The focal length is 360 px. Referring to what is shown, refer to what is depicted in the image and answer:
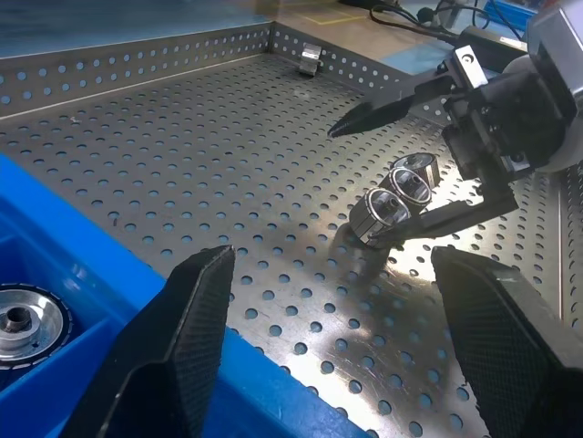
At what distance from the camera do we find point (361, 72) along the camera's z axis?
447mm

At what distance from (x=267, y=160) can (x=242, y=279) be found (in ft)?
0.405

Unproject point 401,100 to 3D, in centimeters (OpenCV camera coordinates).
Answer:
(6.3, -7.0, 20.5)

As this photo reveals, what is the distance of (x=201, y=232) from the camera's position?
0.210 meters

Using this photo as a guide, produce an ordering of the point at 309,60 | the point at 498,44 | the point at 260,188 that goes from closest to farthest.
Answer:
the point at 260,188
the point at 309,60
the point at 498,44

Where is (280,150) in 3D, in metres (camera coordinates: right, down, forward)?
(-0.009, -0.060, 0.300)

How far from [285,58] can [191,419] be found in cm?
49.4

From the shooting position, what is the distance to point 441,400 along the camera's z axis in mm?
160

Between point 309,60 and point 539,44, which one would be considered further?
point 309,60

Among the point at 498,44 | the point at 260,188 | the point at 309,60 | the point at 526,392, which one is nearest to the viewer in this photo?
the point at 526,392

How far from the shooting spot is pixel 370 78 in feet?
1.459

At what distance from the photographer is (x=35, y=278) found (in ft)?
0.456

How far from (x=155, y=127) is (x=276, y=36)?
0.901ft

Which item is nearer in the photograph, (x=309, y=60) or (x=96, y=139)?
(x=96, y=139)

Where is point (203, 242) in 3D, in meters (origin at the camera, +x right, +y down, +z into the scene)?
(-0.049, 0.011, 0.204)

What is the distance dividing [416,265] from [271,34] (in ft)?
1.287

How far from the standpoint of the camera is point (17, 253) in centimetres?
13.5

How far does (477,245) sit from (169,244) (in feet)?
0.684

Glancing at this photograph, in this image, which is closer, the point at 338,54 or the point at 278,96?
the point at 278,96

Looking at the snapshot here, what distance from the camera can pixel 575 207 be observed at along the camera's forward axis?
30.1 cm

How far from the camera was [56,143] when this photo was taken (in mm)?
246

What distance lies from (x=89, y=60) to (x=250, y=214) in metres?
0.197

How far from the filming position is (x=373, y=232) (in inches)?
8.85
